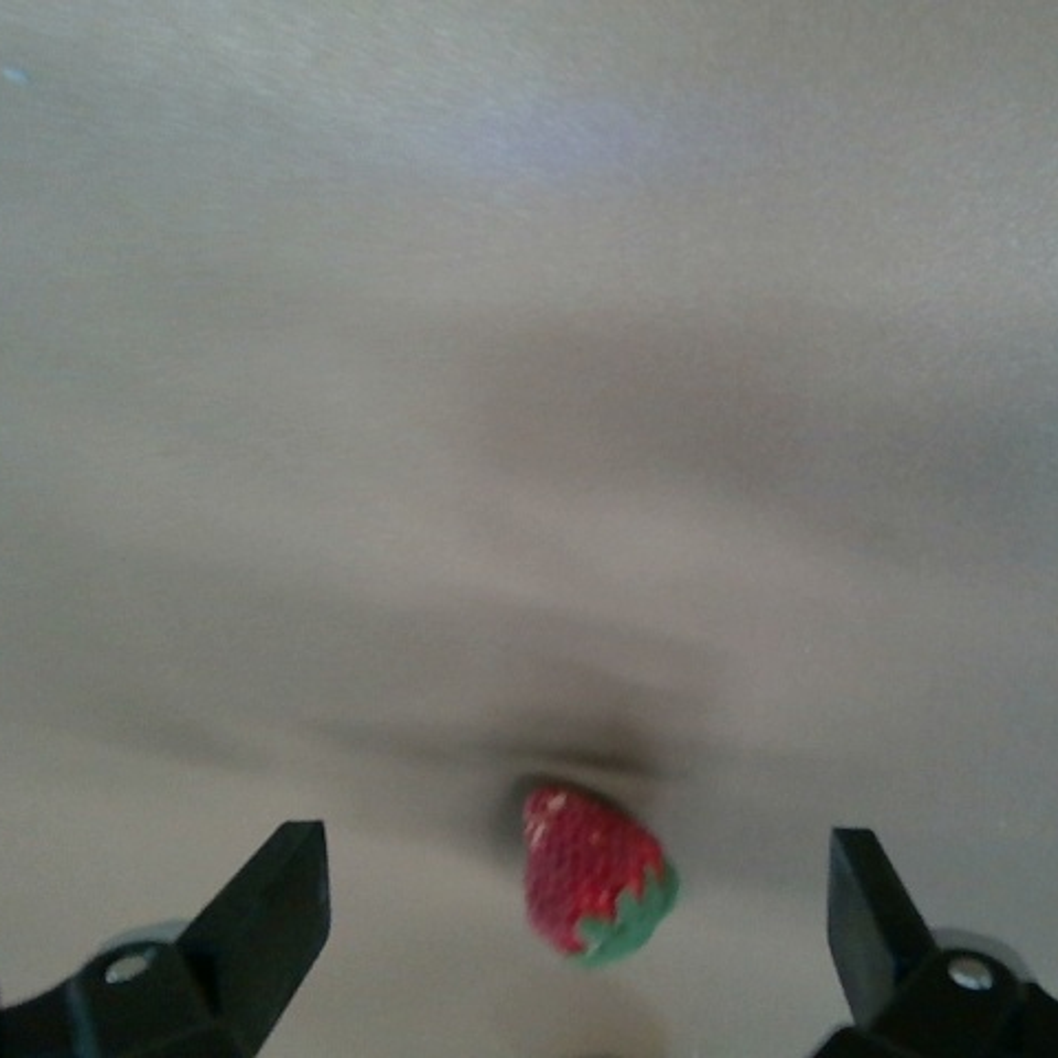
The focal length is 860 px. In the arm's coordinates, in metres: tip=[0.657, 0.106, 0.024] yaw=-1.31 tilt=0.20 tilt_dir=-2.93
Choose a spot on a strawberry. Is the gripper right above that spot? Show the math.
Strawberry: at (600, 880)
Spot straight below the gripper: (590, 802)
Offset right in the picture ≈ 0.003 m
Offset up in the picture ≈ -0.009 m
Picture right, in the arm's axes = (cos(yaw), sin(yaw)) = (cos(-1.31), sin(-1.31)) = (0.258, -0.966)
Picture up, in the arm's axes = (-sin(yaw), cos(yaw)) = (0.966, 0.258)
Move = offset right × picture right + offset up × picture up = 0.003 × (0.258, -0.966) + (-0.009) × (0.966, 0.258) = (-0.008, -0.005) m
Target = tip + move = (0.657, 0.106) + (-0.008, -0.005) = (0.649, 0.101) m
Length of the move = √((-0.008)² + (-0.005)²) = 0.009 m
Lined up (within 0.02 m)? 0.009 < 0.02, so yes
